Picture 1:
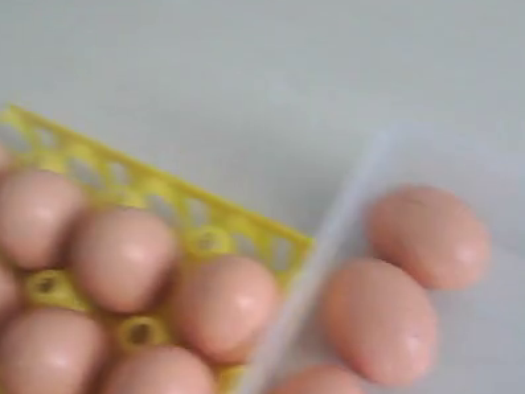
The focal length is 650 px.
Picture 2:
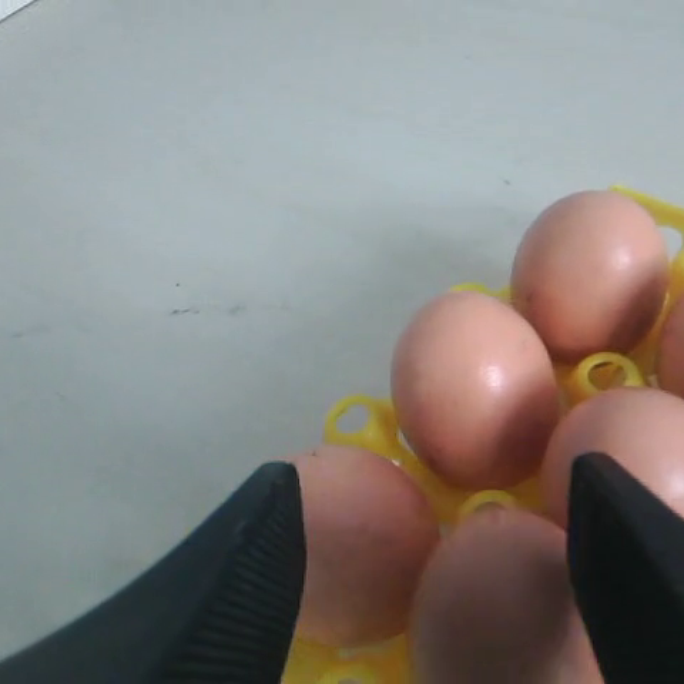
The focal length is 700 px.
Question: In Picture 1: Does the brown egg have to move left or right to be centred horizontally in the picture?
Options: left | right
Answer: left

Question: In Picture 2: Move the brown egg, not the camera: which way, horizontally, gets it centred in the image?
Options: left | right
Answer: left

